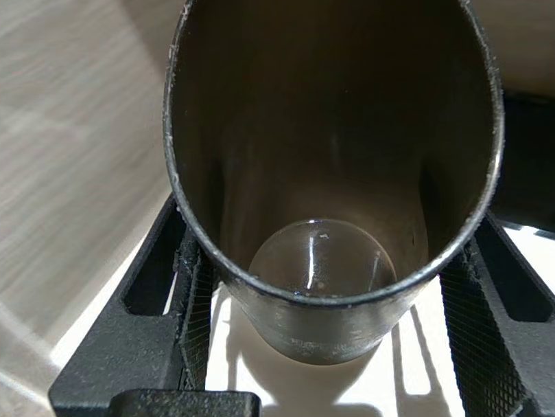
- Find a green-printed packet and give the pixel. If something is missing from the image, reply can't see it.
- can't see it
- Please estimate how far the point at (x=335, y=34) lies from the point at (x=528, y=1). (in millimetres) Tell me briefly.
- About 179mm.
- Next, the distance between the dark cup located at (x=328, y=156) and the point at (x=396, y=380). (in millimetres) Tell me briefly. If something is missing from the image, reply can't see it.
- roughly 86mm
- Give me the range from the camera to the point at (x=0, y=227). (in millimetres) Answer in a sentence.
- I'd estimate 152mm.
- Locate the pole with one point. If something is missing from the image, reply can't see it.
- can't see it
